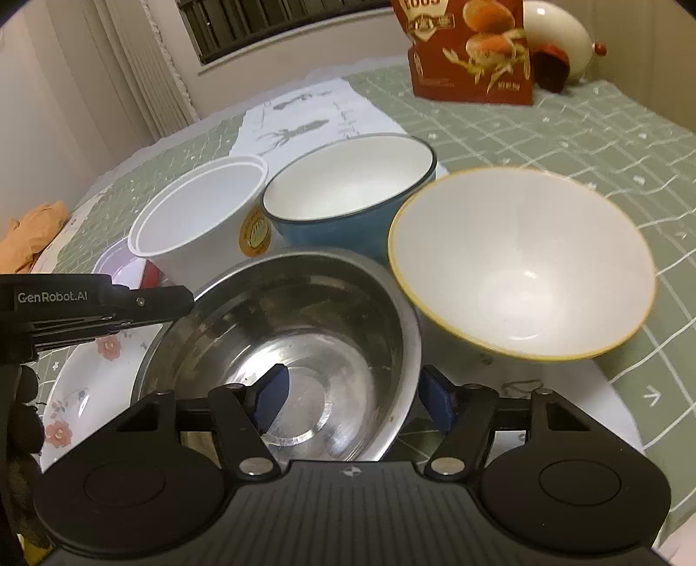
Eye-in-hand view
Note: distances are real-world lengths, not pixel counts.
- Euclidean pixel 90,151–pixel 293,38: 1417 millimeters
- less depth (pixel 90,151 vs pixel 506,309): pixel 506,309
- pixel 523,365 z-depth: 166 millimeters
